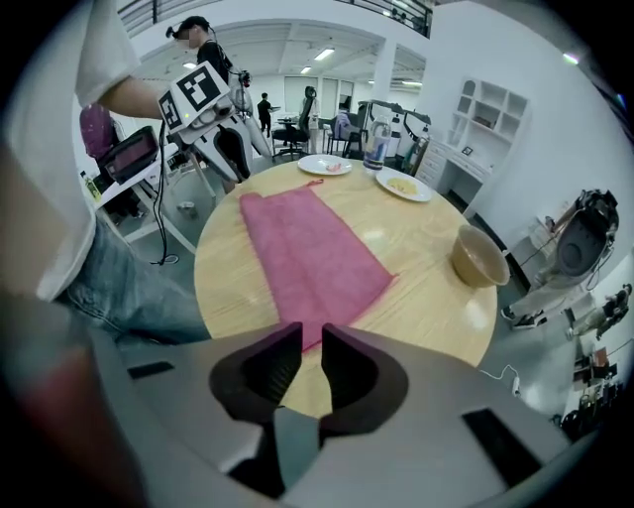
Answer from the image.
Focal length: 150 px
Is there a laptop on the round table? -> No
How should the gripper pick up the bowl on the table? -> Gently by its rim, keeping it level
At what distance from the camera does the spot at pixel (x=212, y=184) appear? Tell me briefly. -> Looks like 1.892 m.
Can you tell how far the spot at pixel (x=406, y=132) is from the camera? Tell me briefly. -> 1.911 m or so.
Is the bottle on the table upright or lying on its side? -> Upright
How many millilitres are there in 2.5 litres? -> There are 2500 millilitres in 2.5 litres.
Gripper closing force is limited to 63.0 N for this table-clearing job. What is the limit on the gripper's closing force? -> The gripper's closing force is limited to 63.0 N.
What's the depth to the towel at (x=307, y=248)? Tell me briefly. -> Estimated at 0.215 m.
